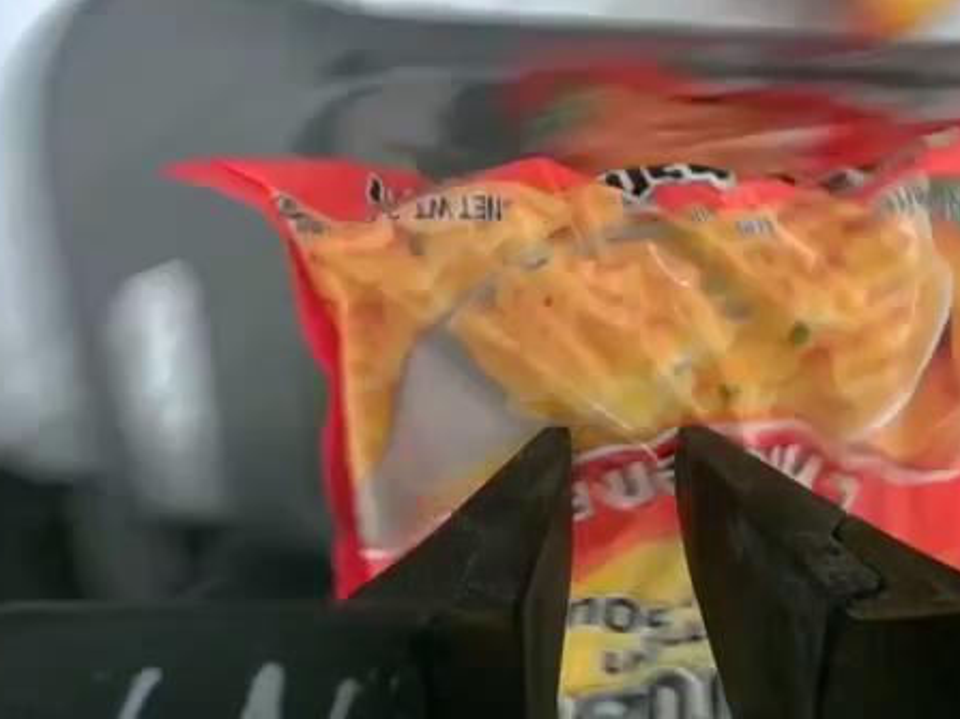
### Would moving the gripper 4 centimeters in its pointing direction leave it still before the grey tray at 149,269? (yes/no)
Yes.

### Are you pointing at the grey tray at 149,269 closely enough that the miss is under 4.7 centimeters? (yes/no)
No.

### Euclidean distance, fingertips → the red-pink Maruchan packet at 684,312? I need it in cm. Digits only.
2.6

